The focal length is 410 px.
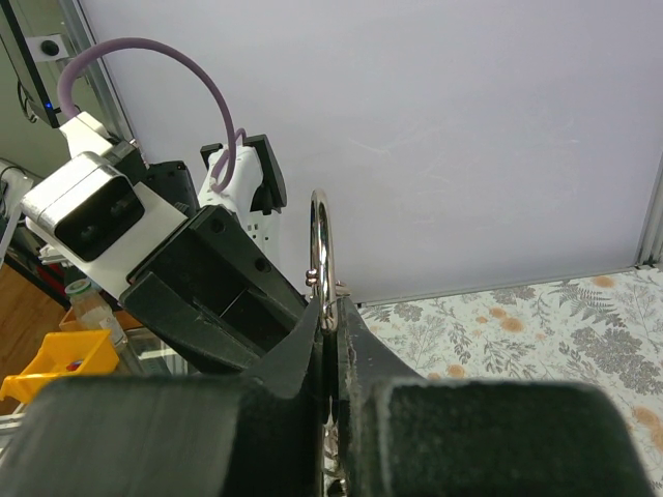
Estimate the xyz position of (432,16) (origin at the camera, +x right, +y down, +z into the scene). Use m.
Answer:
(0.161, -0.391, 0.662)

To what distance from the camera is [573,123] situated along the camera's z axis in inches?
29.57

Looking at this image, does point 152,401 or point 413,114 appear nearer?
point 152,401

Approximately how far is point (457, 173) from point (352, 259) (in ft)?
0.931

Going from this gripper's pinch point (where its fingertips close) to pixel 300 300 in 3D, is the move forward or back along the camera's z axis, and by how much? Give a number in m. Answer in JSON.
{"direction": "forward", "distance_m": 0.074}

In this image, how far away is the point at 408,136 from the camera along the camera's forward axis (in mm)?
764

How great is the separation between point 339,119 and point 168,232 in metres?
0.581

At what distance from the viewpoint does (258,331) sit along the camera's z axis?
0.245 meters

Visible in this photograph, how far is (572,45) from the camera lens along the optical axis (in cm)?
68.4

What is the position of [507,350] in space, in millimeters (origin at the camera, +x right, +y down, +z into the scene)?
(302, 171, 708)

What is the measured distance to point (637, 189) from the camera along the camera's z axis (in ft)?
2.685

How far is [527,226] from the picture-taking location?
85.9cm

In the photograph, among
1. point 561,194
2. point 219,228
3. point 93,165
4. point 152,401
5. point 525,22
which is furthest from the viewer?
point 561,194

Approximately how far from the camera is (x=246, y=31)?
0.674 metres

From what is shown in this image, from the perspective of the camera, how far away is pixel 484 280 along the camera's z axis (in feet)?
3.045

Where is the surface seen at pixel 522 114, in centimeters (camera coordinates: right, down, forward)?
(34.6, -25.7, 74.3)

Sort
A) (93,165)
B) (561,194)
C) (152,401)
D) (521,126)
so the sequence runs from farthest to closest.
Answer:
(561,194) > (521,126) > (93,165) > (152,401)

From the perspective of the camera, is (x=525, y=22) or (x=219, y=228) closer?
(x=219, y=228)

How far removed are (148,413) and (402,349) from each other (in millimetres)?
748

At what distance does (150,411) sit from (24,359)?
2.230m

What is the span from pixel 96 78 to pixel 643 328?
1.034 m

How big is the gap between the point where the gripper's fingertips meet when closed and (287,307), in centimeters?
7.6

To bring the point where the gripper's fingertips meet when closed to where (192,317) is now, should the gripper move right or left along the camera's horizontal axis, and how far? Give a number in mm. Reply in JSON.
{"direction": "left", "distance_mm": 73}

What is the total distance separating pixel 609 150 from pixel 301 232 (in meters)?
0.629

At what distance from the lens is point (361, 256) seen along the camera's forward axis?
896 mm

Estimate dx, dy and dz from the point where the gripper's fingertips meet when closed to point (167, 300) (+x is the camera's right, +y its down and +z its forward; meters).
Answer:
(-0.085, 0.006, 0.058)
